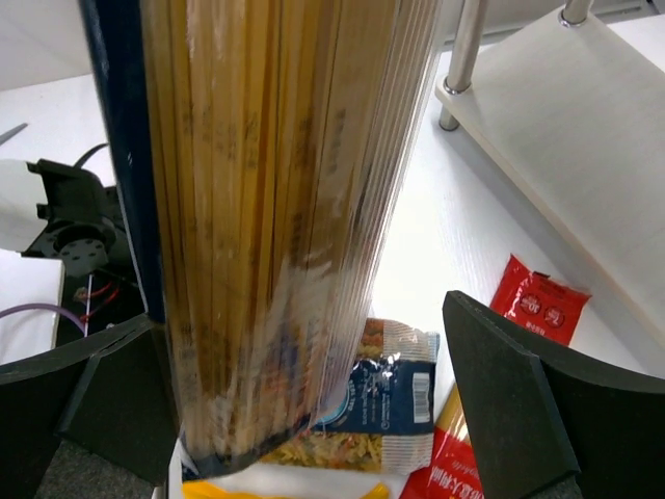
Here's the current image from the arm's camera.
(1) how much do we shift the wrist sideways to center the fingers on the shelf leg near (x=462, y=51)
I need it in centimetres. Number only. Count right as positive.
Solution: 12.1
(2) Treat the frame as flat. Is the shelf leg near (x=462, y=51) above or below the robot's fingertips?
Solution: above
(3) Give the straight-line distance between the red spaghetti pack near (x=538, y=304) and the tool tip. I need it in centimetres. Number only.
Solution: 31.7
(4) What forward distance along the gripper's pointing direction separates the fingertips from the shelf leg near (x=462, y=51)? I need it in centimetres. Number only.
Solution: 31.7
